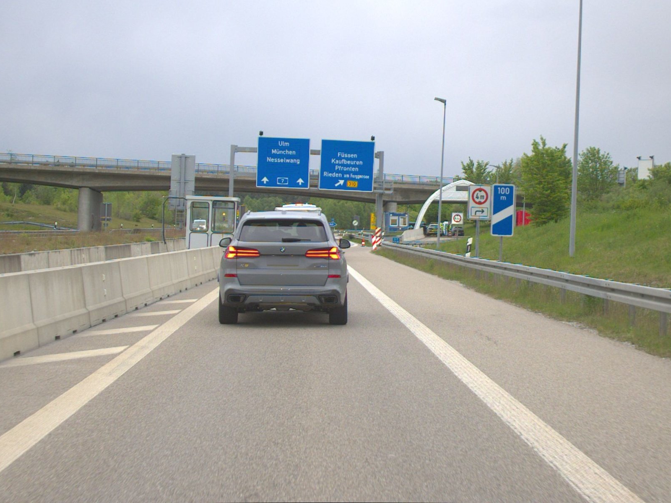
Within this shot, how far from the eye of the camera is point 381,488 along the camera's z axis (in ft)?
28.0

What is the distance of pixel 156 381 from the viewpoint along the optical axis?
1409 centimetres

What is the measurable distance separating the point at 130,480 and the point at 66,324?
33.0ft

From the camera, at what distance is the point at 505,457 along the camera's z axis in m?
9.64

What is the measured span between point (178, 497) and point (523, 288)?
26.8m

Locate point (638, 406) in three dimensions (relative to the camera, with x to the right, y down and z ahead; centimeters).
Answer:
(262, 134, 1248)

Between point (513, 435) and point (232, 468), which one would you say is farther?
point (513, 435)

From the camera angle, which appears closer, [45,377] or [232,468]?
[232,468]

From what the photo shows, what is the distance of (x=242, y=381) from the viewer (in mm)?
14303

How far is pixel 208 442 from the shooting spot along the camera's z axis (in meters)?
10.1

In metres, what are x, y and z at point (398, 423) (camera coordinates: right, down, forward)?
(0.49, 1.34, 11.26)

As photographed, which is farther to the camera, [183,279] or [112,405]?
[183,279]

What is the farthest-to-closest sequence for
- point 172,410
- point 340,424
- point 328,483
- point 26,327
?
1. point 26,327
2. point 172,410
3. point 340,424
4. point 328,483

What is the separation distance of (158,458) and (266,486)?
1.19 metres

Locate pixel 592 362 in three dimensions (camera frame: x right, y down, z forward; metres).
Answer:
(2.98, 1.28, 16.68)

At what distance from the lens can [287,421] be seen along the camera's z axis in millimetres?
11318

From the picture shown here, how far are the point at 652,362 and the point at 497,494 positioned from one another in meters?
8.80

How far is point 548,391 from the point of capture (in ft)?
44.7

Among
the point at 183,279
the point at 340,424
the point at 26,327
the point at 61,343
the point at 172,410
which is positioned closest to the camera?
the point at 340,424

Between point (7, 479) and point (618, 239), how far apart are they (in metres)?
47.9

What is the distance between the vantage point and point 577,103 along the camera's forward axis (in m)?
41.6

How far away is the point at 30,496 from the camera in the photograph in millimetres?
8101

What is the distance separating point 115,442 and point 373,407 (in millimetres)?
2841
